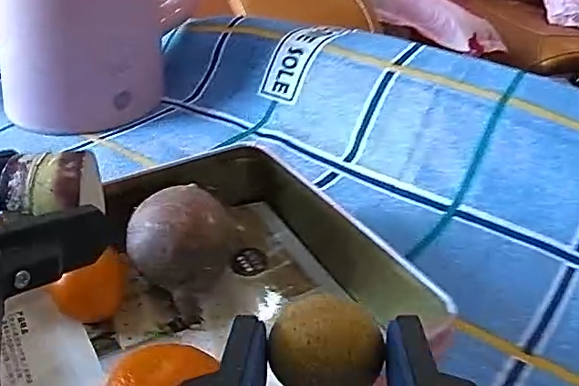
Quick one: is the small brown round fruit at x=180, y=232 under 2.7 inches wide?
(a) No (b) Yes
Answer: b
